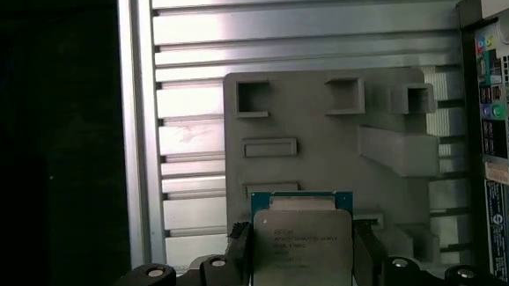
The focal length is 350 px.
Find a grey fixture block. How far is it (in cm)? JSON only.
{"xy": [409, 154], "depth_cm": 23.6}
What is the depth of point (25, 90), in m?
1.189
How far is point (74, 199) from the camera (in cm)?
119.0
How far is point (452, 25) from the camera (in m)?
0.386
